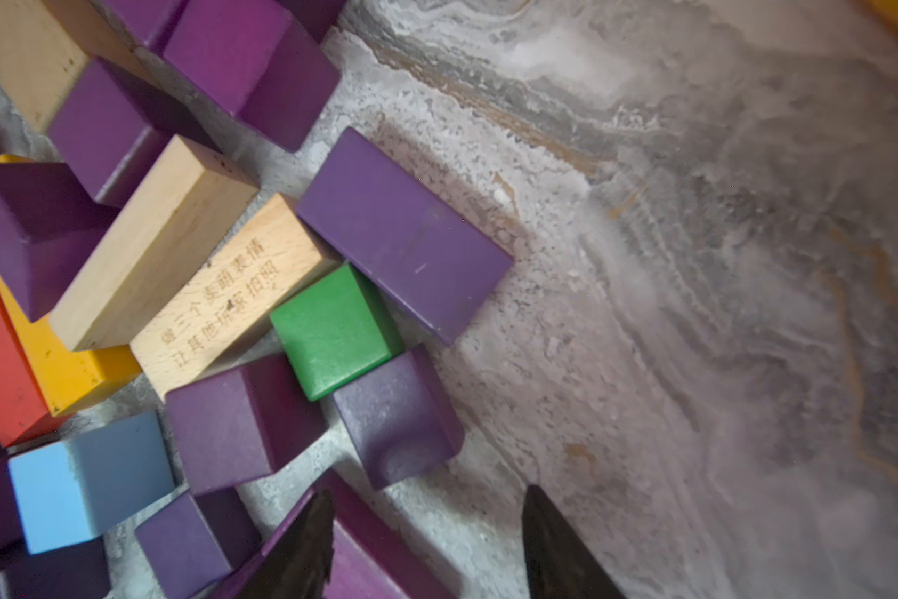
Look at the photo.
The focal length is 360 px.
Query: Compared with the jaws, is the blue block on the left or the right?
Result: Left
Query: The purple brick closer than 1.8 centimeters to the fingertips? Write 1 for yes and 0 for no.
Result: 0
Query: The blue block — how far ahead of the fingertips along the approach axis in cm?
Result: About 1.6 centimeters
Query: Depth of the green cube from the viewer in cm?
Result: About 10.7 centimeters
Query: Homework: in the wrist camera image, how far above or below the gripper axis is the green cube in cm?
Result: 3.3 centimeters up
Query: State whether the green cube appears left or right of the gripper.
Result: Left
